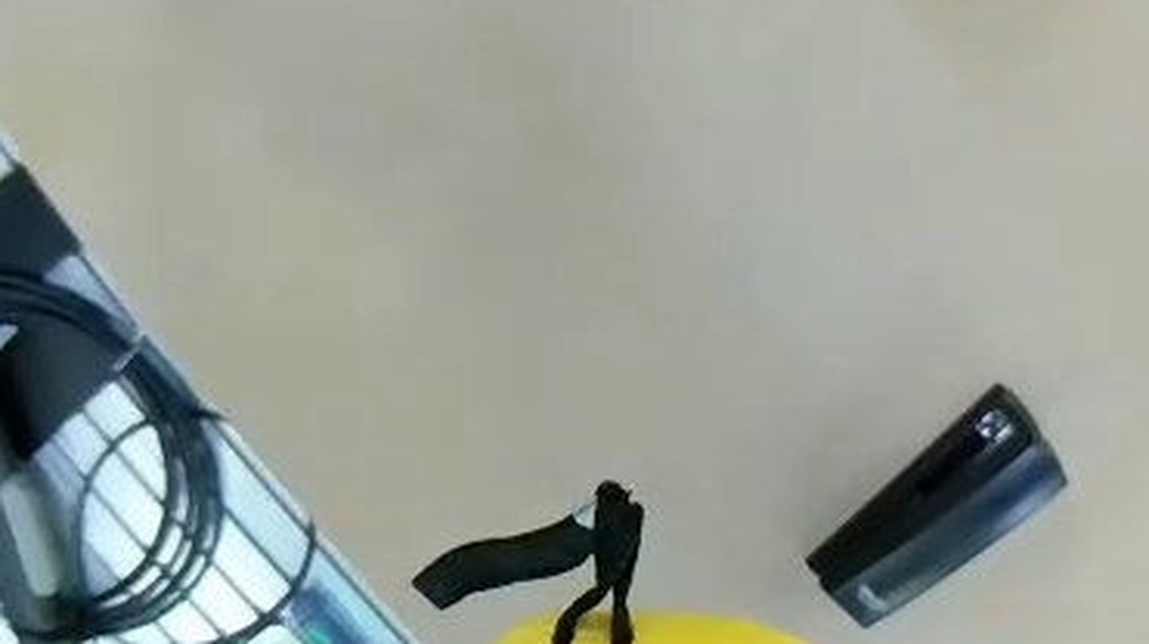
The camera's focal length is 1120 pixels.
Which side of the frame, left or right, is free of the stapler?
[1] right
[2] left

2

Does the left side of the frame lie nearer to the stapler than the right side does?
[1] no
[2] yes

1

